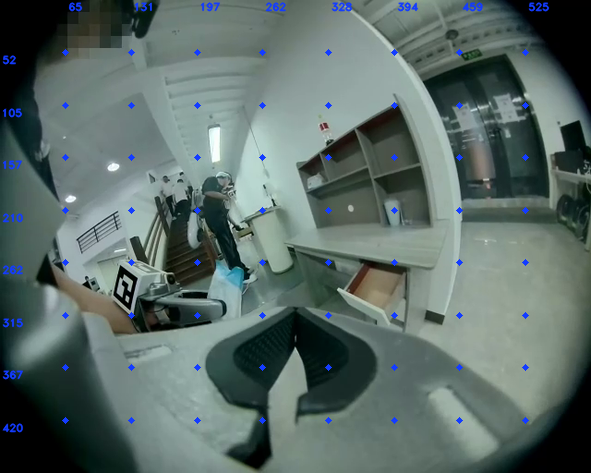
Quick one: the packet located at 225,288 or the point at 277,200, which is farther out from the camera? point at 277,200
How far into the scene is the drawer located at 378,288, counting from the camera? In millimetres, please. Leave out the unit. 491
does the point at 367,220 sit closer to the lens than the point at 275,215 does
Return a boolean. True
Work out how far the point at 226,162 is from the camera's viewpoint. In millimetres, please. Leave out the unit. 3335
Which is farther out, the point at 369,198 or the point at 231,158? point at 231,158
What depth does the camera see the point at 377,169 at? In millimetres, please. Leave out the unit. 665
